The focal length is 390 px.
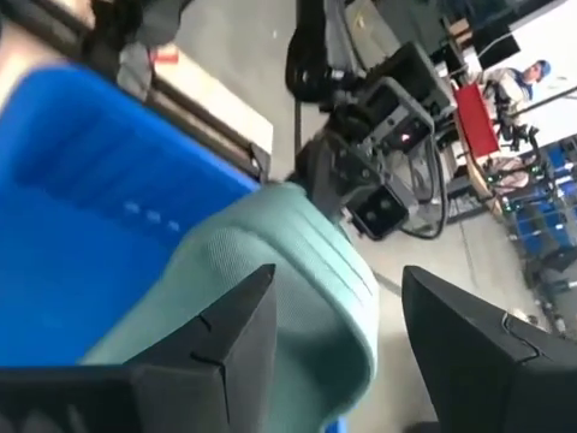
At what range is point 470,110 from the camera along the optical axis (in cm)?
332.4

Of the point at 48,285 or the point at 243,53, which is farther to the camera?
the point at 243,53

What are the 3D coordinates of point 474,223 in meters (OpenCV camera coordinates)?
(2.857, 0.100, 5.858)

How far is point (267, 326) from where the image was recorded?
87 millimetres

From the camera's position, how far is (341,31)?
391 millimetres

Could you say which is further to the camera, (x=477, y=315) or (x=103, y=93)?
(x=103, y=93)

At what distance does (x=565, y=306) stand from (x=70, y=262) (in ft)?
20.65

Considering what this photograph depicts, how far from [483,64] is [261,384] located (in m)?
4.49

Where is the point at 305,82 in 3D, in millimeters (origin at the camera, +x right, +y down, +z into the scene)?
(18, -134, 392)

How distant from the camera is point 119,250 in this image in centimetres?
54.9

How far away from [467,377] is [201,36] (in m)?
2.59

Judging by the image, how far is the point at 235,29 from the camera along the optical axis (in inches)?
105.35

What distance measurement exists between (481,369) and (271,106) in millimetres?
2729

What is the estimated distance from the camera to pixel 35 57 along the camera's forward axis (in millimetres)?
561

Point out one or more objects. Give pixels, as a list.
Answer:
- slide [280,277]

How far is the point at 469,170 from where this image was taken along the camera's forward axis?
324.2 cm

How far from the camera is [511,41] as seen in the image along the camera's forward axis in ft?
12.01

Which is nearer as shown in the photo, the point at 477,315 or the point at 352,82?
the point at 477,315
